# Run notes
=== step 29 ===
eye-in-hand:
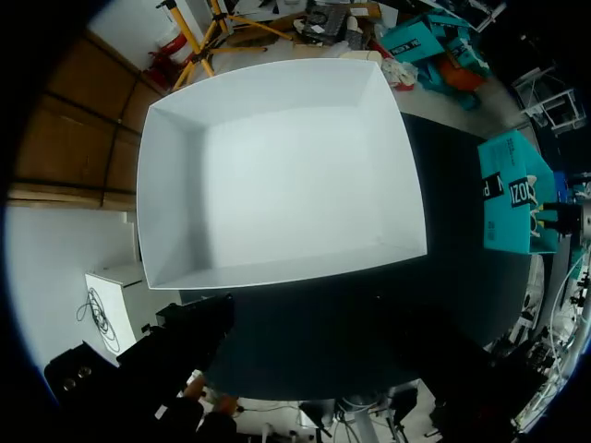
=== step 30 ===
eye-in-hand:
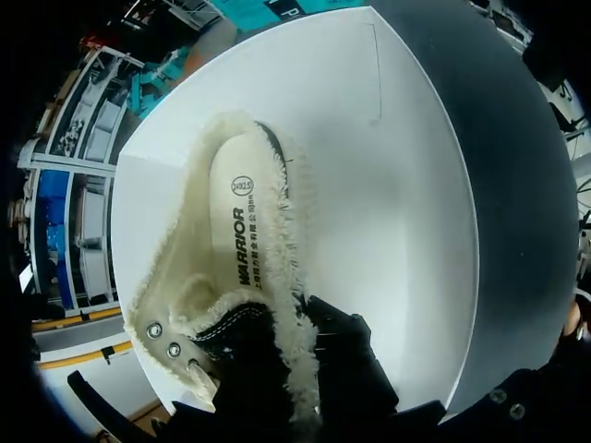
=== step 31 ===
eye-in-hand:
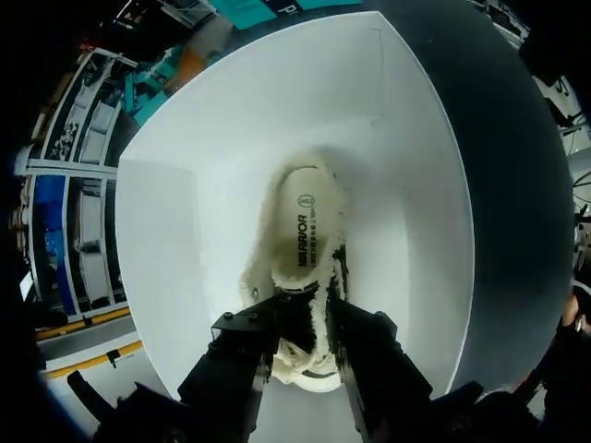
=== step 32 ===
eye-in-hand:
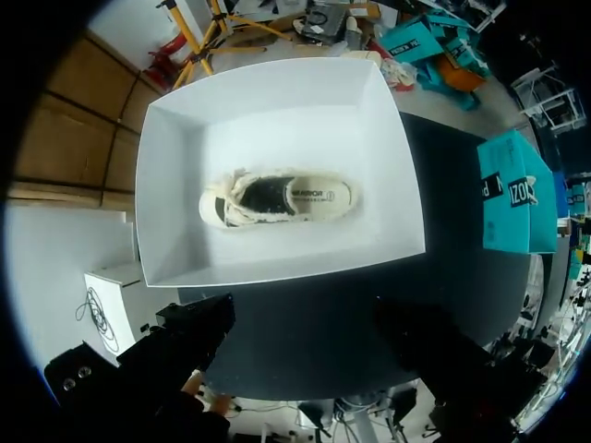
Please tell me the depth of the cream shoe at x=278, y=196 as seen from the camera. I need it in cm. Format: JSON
{"result_cm": 26.3}

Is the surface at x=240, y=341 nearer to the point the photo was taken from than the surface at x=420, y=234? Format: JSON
{"result": false}

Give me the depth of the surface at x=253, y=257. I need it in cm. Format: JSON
{"result_cm": 34.0}

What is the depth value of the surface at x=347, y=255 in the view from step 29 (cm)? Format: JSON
{"result_cm": 30.5}

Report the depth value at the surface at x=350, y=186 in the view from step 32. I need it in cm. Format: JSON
{"result_cm": 30.7}

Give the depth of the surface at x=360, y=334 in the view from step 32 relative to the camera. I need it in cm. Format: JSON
{"result_cm": 34.7}

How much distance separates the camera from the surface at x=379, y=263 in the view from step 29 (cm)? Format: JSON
{"result_cm": 22.1}

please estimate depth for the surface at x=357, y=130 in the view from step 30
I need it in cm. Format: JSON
{"result_cm": 18.7}

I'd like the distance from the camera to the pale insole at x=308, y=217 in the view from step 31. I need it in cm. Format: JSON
{"result_cm": 18.1}

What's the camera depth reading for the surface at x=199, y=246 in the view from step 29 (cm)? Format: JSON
{"result_cm": 34.3}

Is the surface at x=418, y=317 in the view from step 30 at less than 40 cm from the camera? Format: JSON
{"result": true}

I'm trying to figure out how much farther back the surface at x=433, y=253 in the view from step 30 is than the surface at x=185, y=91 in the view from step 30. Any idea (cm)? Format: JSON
{"result_cm": 5.7}

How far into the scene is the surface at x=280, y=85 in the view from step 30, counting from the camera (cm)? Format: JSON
{"result_cm": 12.4}

